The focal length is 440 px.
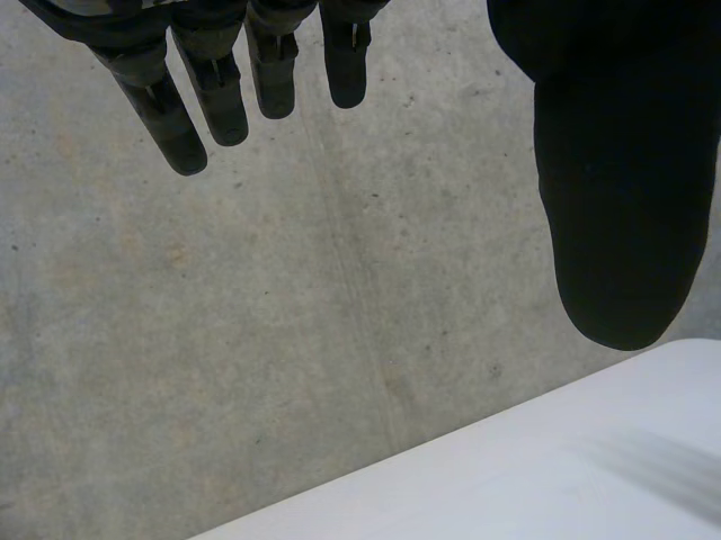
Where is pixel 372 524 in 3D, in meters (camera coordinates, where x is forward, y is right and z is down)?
(0.558, 0.014, 0.320)

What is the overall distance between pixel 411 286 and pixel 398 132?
263mm

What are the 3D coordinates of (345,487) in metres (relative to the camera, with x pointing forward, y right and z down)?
(0.672, -0.025, 0.327)

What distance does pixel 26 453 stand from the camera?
0.60 metres

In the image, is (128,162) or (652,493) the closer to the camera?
(652,493)

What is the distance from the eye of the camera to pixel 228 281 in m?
0.67

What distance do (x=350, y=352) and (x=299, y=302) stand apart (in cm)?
11.9

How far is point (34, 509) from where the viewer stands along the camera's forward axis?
1.961ft

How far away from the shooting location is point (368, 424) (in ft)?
2.38

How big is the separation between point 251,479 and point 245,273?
316 mm

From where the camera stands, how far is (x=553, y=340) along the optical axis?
82.6 centimetres

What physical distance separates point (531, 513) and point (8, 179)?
2.587 feet

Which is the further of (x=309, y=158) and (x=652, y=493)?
(x=309, y=158)

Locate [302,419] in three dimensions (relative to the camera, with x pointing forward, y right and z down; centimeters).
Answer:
(69.6, -9.3, 23.0)

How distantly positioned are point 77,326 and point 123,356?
0.07 metres

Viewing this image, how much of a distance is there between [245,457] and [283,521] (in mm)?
110

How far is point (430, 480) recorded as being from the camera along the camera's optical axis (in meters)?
0.62

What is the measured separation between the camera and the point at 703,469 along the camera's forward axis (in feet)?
1.61

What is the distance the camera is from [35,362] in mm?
601

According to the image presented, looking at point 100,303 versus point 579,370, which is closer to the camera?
point 100,303

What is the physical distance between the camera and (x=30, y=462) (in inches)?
23.52
